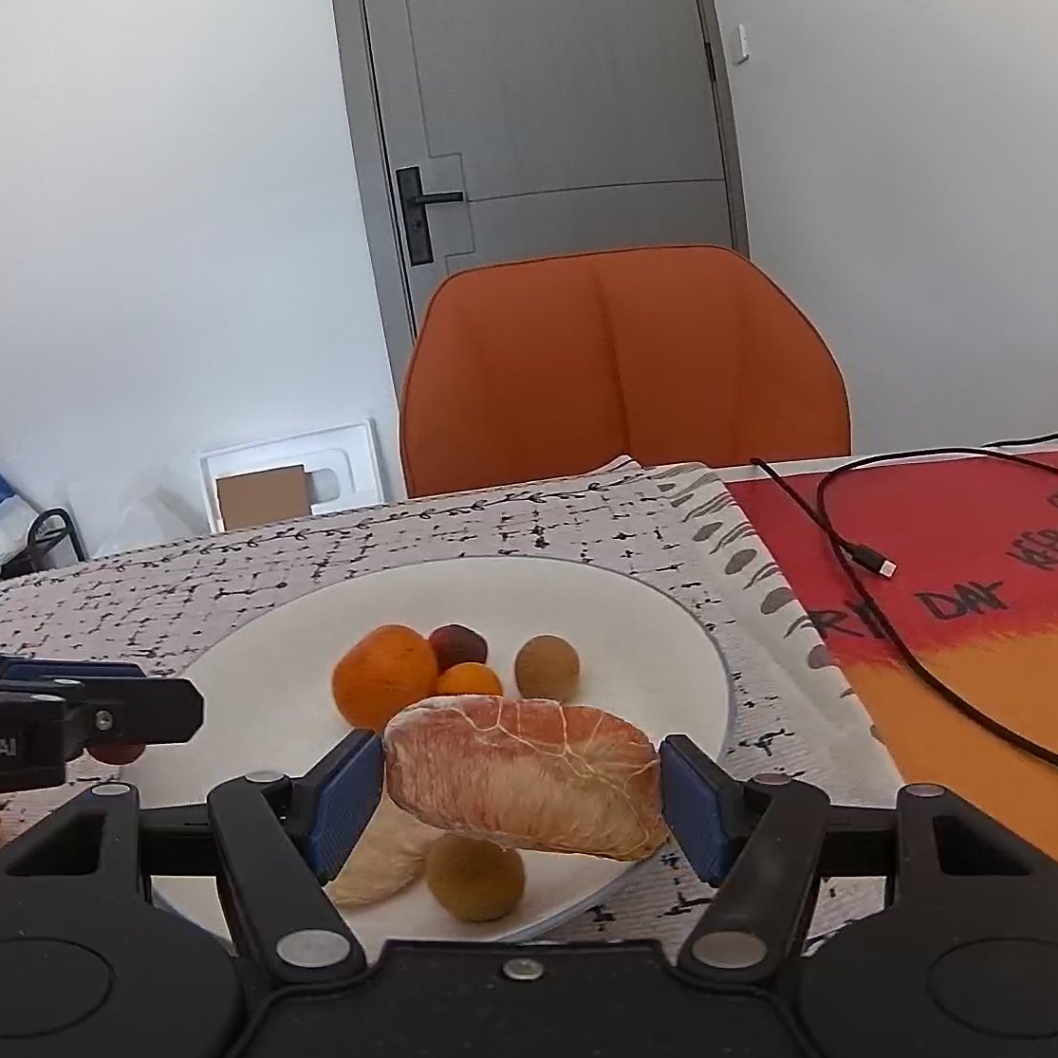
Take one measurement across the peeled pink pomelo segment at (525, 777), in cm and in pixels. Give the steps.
True span ≈ 3.1 cm
Edge pixels: (518, 848), (534, 699)
Span in pixels = sqrt((534 - 518)^2 + (848 - 699)^2) = 150 px
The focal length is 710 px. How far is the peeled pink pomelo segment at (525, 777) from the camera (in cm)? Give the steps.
Depth = focal length * true span / span in pixels = 710 * 3.1 / 150 = 14.7 cm
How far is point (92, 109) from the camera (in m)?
1.262
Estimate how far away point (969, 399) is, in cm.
83.5
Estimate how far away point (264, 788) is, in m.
0.091
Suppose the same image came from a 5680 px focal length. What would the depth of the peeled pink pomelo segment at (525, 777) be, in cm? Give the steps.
Depth = focal length * true span / span in pixels = 5680 * 3.1 / 150 = 117.4 cm
